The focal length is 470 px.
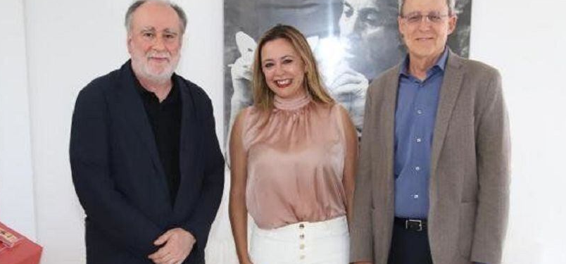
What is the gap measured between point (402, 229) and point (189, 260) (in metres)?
0.76

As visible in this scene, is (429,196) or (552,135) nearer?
(429,196)

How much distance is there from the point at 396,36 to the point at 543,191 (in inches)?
46.1

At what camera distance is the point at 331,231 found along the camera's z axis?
1.73 m

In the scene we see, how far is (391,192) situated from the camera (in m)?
1.54

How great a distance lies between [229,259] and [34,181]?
1.21 meters

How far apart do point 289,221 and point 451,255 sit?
1.82ft

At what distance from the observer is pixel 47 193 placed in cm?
265

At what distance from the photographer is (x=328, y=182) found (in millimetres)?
1733

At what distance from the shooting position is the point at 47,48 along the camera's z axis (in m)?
2.57

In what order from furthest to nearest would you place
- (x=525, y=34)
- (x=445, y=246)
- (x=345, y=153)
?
(x=525, y=34), (x=345, y=153), (x=445, y=246)

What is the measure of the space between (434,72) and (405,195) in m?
0.41

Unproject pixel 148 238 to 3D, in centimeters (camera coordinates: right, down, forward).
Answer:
(-45, 36, 157)

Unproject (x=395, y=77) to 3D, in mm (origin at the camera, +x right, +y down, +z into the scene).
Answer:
(376, -182, 1592)

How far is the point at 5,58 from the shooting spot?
2327mm

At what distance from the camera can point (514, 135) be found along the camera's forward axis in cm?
260

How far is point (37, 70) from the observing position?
2583 mm

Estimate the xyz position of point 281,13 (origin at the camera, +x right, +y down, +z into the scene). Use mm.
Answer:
(-7, -634, 2544)

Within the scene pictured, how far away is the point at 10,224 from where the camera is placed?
2.34m

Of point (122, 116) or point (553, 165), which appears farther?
point (553, 165)

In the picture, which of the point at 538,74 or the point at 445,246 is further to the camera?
the point at 538,74

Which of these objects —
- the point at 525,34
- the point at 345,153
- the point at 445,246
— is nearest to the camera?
the point at 445,246

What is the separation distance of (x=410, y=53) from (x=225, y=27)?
123cm
